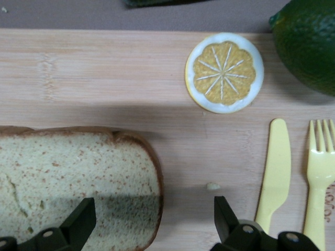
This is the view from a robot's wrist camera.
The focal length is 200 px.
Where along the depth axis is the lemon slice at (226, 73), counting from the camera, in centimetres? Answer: 15.0
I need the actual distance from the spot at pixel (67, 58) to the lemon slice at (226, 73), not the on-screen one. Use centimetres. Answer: 12.0
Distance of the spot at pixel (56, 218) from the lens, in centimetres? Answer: 16.0
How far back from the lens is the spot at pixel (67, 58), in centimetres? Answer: 15.3
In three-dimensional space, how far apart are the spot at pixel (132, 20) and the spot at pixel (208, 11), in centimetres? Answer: 5.9
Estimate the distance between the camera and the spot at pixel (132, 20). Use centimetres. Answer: 15.6
